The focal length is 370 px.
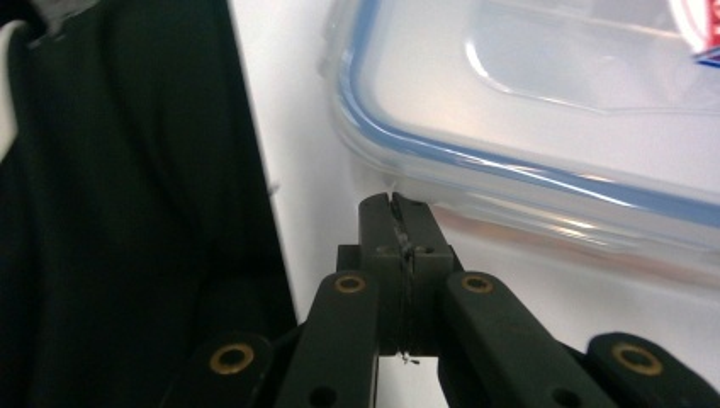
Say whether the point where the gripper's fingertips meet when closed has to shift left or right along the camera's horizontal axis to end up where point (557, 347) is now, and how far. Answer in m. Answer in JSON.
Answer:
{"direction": "right", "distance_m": 0.021}

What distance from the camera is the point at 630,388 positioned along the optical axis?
0.164ft

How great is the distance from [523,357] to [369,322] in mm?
23

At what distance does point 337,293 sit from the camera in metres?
0.07

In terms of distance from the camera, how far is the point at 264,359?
2.09 inches

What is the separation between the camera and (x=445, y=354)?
73mm

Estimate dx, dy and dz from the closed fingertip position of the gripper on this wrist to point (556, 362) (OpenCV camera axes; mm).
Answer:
(19, 16, -61)

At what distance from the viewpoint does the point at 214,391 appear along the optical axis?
0.156 ft

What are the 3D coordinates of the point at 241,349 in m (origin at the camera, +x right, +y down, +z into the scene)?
(-0.018, 0.022, 0.056)

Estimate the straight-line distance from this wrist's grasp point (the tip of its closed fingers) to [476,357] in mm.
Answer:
59

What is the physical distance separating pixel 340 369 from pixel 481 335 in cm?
2.3

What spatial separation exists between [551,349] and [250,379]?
0.141 ft

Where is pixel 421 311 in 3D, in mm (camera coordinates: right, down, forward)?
(13, 23, 79)

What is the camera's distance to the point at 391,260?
80 millimetres

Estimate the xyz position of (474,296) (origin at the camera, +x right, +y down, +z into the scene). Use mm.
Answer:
(21, 17, 67)

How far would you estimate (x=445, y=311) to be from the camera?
0.07 metres

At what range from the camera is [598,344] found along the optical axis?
0.188 feet

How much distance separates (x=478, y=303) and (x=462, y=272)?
0.035 ft

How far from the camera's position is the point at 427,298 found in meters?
0.08

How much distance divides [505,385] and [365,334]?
0.02 m
